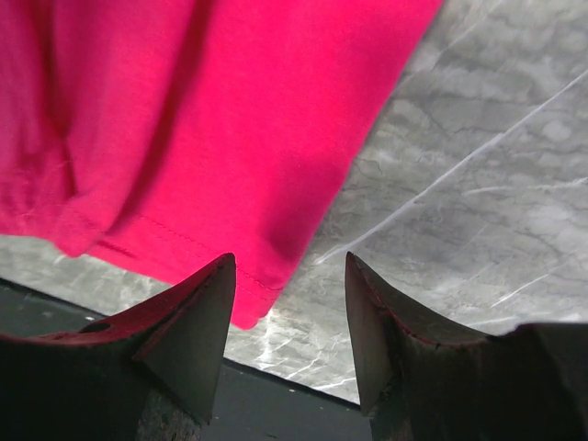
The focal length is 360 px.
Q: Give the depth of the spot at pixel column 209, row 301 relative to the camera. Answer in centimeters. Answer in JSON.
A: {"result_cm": 10.9}
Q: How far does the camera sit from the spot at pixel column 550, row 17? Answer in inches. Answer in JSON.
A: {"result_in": 4.6}
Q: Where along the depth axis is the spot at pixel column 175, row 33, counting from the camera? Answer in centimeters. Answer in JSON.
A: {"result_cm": 12.0}
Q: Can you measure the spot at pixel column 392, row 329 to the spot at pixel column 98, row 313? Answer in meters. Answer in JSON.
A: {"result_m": 0.220}
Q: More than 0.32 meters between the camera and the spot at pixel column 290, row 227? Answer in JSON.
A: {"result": false}
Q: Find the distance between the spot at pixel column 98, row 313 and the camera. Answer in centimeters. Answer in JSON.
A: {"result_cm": 23.1}
